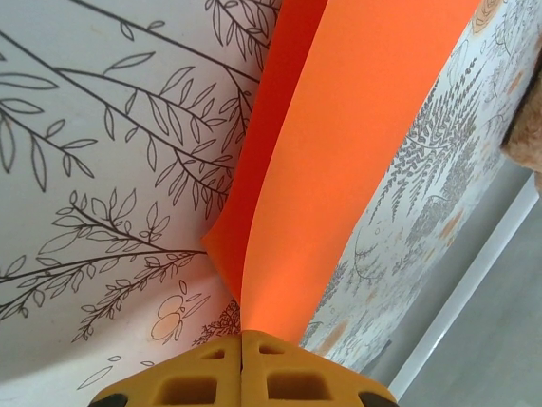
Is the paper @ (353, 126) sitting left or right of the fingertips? That's right.
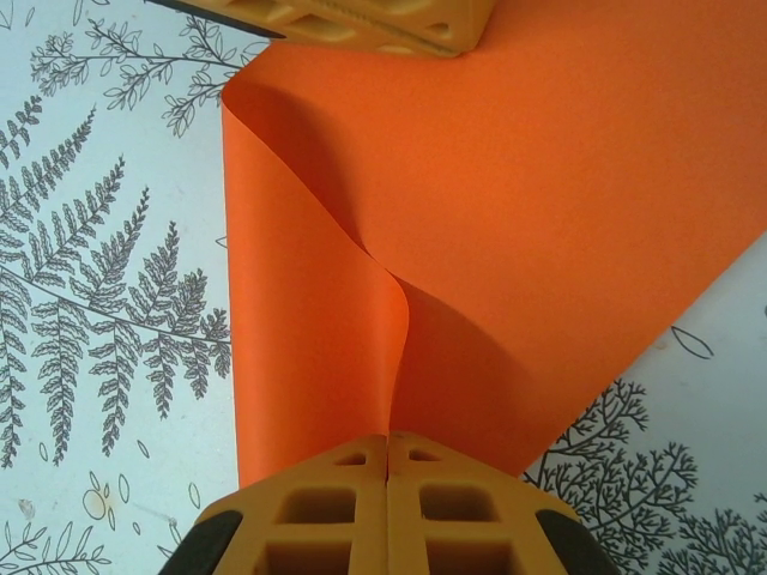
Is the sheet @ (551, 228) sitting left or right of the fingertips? That's right.
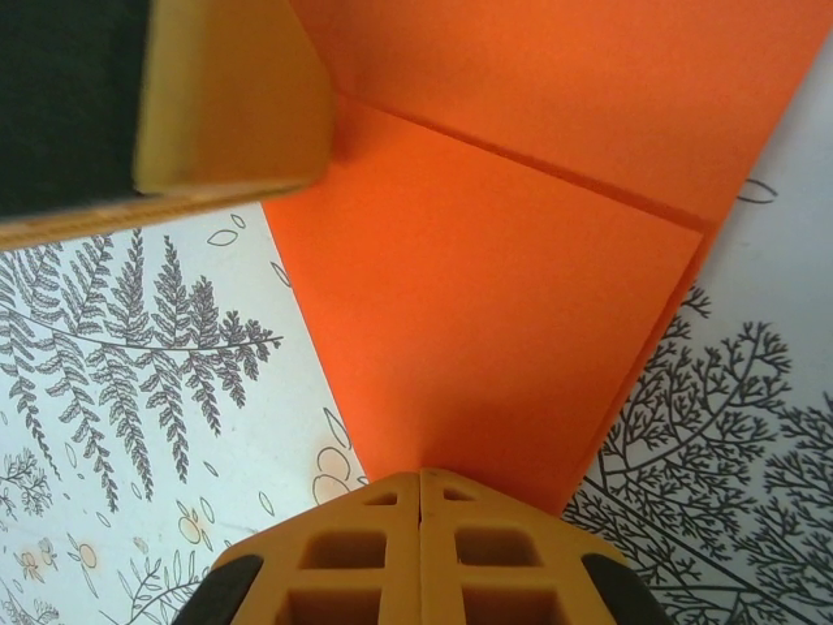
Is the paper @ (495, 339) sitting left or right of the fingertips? That's right.
